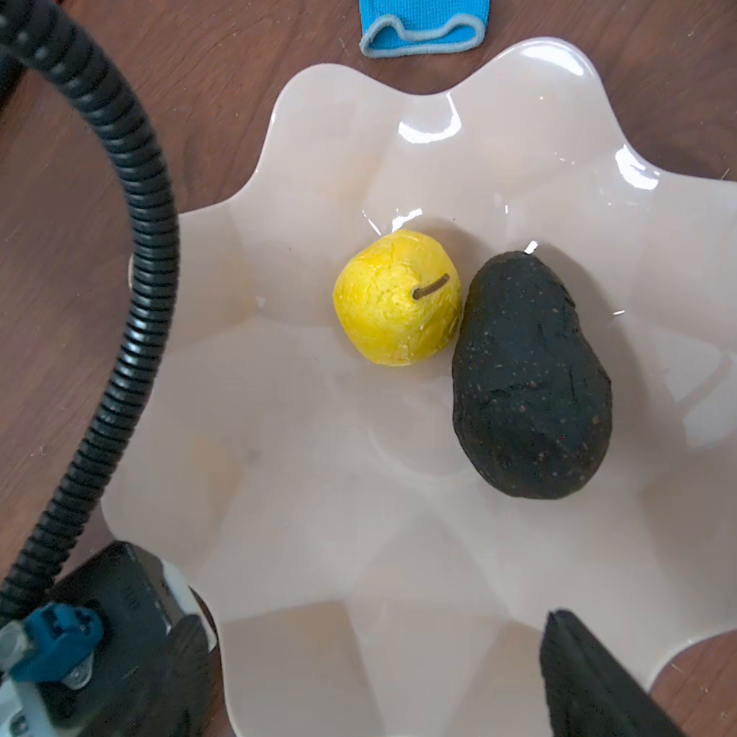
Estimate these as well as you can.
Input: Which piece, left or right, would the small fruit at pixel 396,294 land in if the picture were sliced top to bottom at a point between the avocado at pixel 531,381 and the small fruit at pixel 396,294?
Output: Left.
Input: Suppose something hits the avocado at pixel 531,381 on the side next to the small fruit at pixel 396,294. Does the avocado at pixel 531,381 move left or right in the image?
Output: Right.
